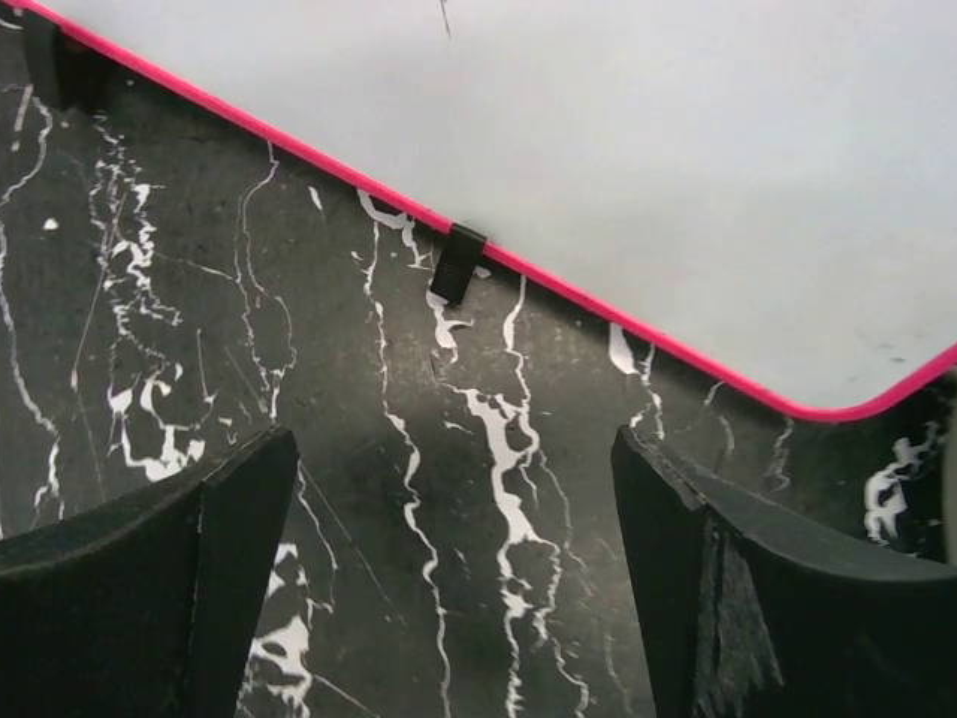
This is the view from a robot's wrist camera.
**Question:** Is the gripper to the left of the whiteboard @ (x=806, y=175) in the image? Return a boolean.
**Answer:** true

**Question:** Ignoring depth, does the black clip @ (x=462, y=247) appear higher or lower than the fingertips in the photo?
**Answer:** higher

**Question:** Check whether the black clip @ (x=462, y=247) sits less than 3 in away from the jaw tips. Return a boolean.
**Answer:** false

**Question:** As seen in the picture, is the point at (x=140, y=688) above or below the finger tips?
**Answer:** below

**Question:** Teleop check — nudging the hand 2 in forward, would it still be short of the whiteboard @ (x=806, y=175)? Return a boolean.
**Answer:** true

